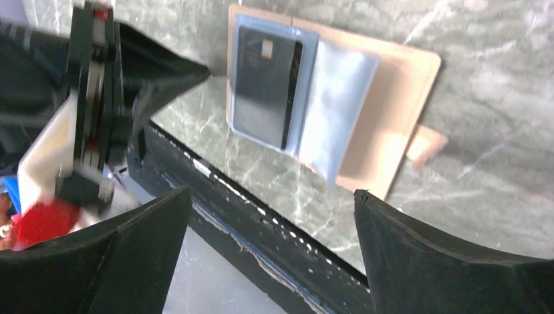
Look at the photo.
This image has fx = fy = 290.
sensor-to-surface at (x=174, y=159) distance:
374 millimetres
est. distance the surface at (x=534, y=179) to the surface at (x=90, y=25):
266 millimetres
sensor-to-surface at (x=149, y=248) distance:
105 millimetres
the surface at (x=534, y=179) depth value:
148 millimetres
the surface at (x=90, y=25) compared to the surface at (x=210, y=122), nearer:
the surface at (x=90, y=25)
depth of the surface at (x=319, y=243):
268 millimetres
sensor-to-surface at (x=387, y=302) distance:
102 millimetres
